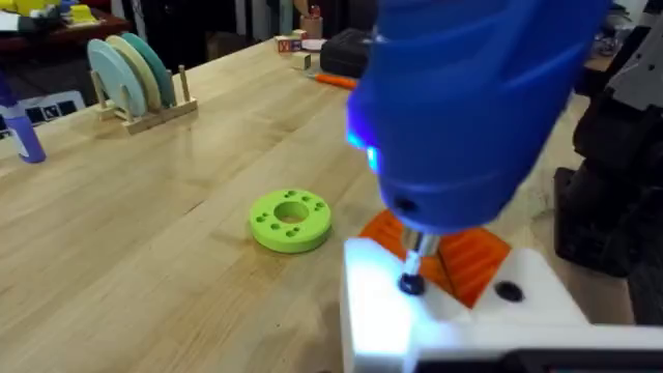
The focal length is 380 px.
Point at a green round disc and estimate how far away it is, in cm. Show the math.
Position in the image: (291, 212)
Edge pixels: (250, 221), (329, 221)
Apparent size = 329 − 250 = 79 px
True size ≈ 8.3 cm
Distance from the camera = focal length × true size / apparent size = 380 × 8.3 / 79 = 39.9 cm
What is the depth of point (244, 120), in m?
0.619
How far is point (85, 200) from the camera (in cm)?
43.1
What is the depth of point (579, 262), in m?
0.402
